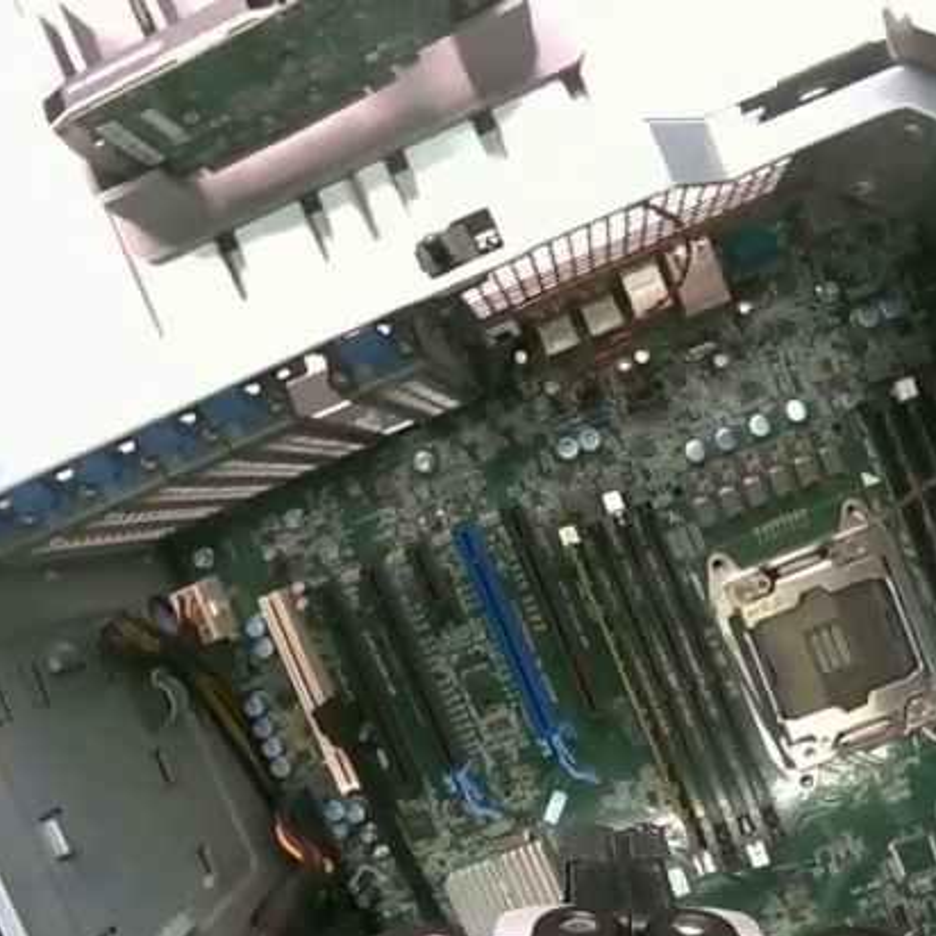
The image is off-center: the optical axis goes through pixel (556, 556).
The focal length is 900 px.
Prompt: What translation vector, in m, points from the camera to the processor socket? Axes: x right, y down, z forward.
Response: (0.105, 0.027, 0.353)

